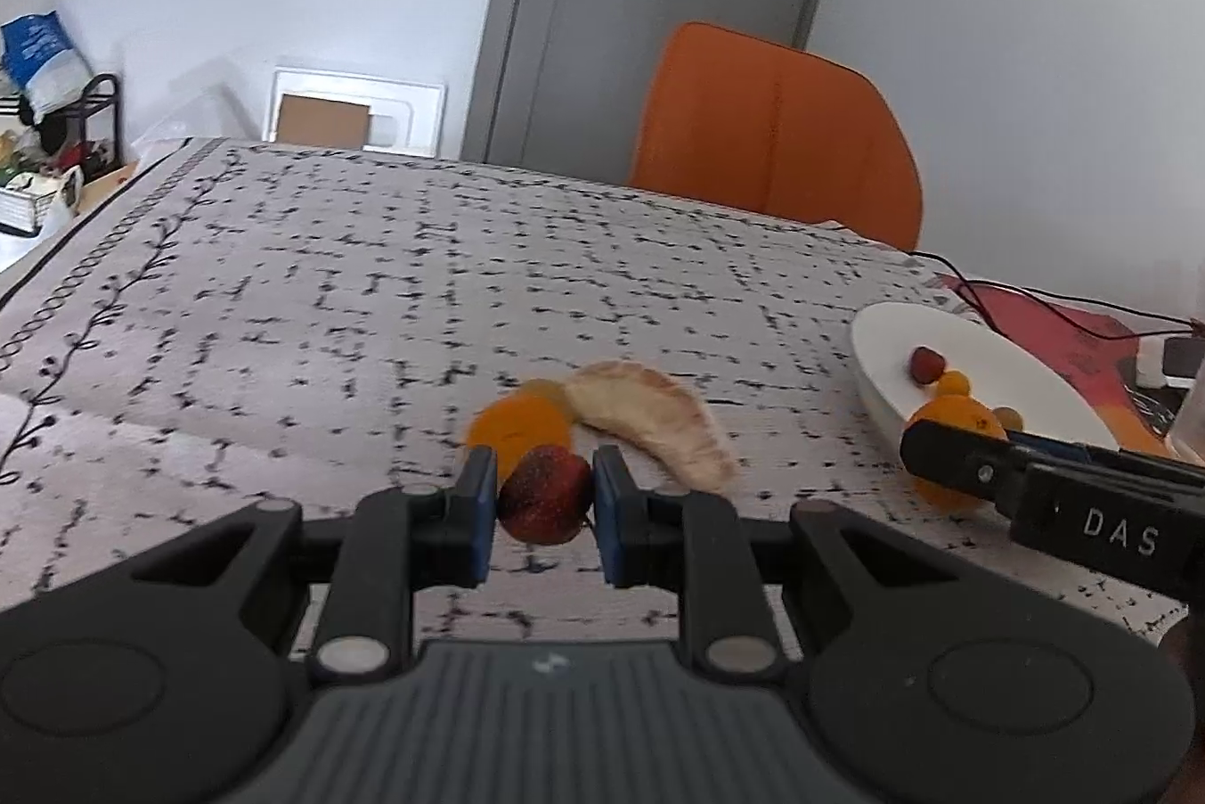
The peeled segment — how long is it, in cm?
8.3 cm
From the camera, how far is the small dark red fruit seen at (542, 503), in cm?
12.9 cm
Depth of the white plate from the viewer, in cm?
37.5 cm
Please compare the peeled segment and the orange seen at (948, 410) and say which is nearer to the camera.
the orange
